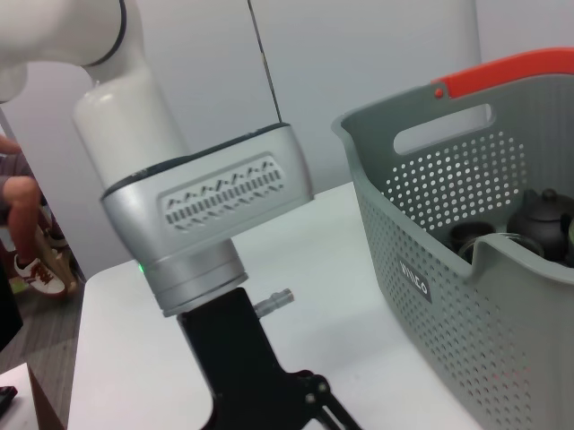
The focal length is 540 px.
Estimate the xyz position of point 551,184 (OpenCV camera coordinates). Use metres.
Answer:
(0.291, -0.039, 0.616)

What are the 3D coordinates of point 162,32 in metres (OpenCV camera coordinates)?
(-0.186, -0.268, 0.788)

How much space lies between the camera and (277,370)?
0.334 m

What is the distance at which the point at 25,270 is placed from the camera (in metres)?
2.193

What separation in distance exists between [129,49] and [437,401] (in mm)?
350

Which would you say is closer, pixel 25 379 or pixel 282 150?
pixel 282 150

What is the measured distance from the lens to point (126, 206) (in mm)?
309

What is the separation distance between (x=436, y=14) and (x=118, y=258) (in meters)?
0.647

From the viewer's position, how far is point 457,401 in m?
0.433

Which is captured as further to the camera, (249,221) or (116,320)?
(116,320)

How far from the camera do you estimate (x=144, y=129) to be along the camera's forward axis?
1.121 ft

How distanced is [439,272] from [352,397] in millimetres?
160

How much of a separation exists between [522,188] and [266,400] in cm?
43.1

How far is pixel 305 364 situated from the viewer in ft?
1.708

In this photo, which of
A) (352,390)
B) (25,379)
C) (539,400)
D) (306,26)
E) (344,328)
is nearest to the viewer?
(539,400)

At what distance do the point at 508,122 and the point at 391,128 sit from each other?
0.134 meters

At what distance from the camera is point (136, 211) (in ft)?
1.010

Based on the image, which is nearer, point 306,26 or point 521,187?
point 521,187

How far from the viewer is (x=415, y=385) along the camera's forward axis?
46.2 centimetres

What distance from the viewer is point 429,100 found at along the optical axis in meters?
0.566

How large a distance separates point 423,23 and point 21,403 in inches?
35.39

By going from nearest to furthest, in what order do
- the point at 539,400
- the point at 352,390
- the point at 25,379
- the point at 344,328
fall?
the point at 539,400 < the point at 352,390 < the point at 344,328 < the point at 25,379

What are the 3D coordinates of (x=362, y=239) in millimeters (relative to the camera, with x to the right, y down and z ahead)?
(91, 27, 696)
